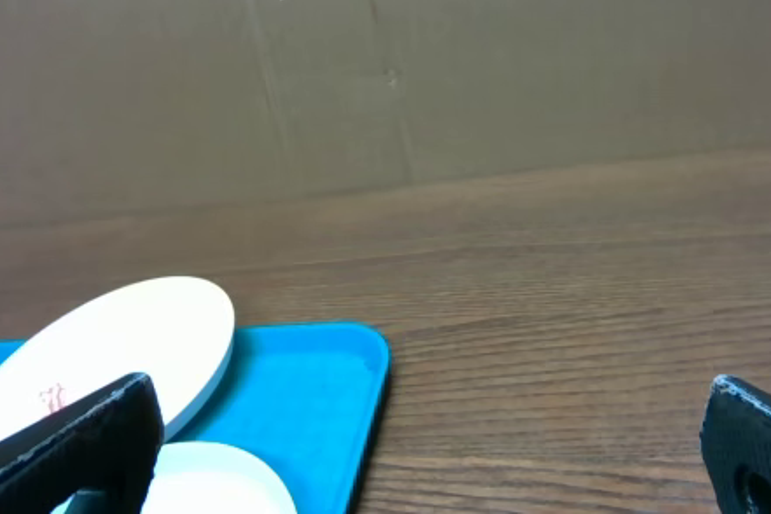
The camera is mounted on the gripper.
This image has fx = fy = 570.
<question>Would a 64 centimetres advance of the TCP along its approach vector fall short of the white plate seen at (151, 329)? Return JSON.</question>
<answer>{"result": false}</answer>
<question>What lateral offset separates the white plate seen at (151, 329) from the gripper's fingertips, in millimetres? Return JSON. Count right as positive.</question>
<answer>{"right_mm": -221}</answer>
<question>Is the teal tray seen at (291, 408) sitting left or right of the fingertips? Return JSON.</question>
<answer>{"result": "left"}</answer>
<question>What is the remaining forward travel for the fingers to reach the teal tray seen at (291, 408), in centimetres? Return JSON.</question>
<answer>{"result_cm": 20.1}</answer>
